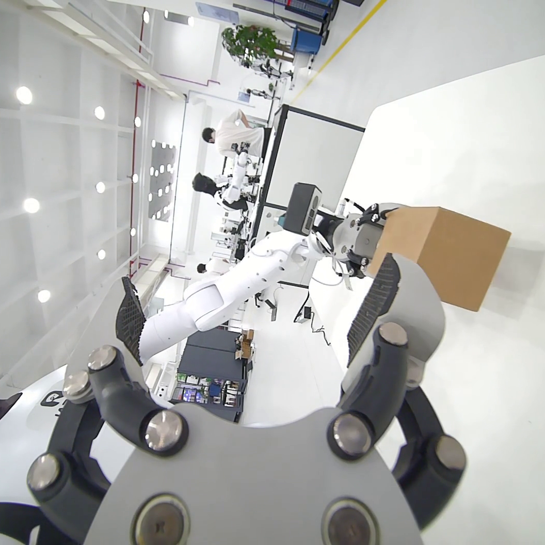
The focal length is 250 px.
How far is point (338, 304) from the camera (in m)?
0.643
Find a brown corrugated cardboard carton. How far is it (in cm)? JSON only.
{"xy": [458, 250], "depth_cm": 21.8}
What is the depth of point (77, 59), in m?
3.690
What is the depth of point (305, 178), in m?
1.021
